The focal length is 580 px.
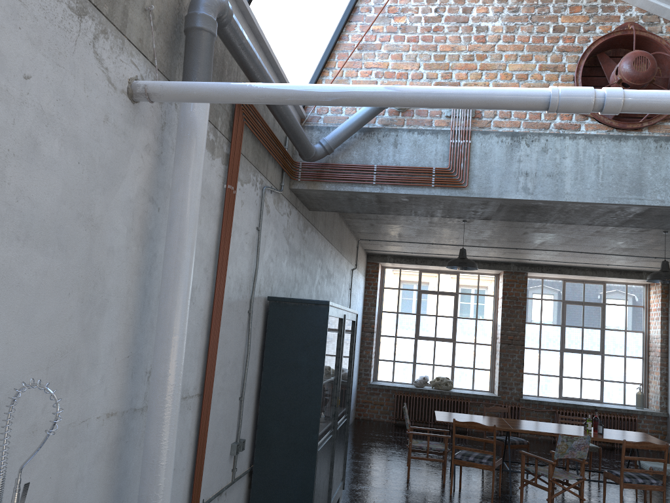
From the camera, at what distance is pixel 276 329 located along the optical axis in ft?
16.9

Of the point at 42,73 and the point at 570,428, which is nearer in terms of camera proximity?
the point at 42,73

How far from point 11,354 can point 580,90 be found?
242 cm

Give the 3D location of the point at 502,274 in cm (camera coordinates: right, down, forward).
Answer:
(397, 54, 1379)

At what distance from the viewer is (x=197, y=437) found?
3839 mm

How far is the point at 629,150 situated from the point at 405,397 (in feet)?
29.6

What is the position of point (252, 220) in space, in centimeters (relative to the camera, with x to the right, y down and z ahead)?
(-67, -25, 473)

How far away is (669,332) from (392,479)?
8121 mm

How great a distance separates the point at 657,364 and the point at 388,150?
34.2 feet

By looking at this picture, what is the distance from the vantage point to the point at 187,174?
287 centimetres

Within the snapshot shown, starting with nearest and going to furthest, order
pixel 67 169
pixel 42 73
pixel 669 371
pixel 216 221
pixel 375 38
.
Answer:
pixel 42 73 < pixel 67 169 < pixel 216 221 < pixel 375 38 < pixel 669 371

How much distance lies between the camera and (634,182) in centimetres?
540

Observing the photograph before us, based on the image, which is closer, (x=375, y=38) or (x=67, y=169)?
(x=67, y=169)

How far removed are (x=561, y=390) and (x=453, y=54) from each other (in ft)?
33.9

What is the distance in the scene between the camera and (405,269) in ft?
48.2

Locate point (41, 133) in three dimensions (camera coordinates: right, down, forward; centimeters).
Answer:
(-108, -43, 213)

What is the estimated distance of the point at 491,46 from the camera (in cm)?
589

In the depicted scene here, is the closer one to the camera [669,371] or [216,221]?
[216,221]

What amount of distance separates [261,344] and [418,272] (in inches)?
387

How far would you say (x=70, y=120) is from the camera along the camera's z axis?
229cm

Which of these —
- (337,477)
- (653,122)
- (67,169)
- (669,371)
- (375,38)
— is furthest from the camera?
(669,371)

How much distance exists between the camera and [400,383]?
14289mm

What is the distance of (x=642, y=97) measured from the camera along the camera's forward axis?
2.37 metres
